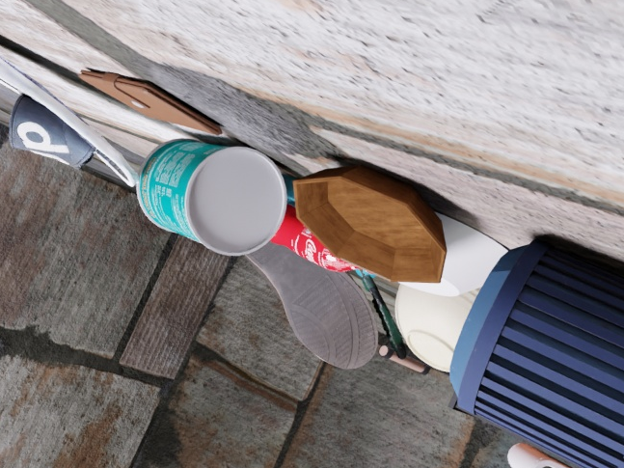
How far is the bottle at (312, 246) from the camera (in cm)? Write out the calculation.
Opposite edges: (278, 229), (359, 269)
Real span across the view ≈ 8.8 cm
Span in pixels = √((359 − 278)² + (269 − 229)²) = 90 px
Focal length ≈ 880 px
Depth = focal length × real span ÷ span in pixels = 880 × 8.8 ÷ 90 = 86.0 cm
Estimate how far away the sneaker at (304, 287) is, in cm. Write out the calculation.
Opposite edges: (267, 242), (368, 363)
Real span across the view ≈ 18.4 cm
Span in pixels = √((368 − 267)² + (363 − 242)²) = 158 px
Depth = focal length × real span ÷ span in pixels = 880 × 18.4 ÷ 158 = 102.5 cm
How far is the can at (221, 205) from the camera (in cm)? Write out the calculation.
Opposite edges: (136, 197), (288, 197)
Real span across the view ≈ 14.8 cm
Span in pixels = 288 − 136 = 152 px
Depth = focal length × real span ÷ span in pixels = 880 × 14.8 ÷ 152 = 85.7 cm
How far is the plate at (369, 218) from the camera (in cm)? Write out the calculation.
Opposite edges: (293, 184), (446, 251)
Real span across the view ≈ 12.6 cm
Span in pixels = √((446 − 293)² + (251 − 184)²) = 167 px
Depth = focal length × real span ÷ span in pixels = 880 × 12.6 ÷ 167 = 66.4 cm
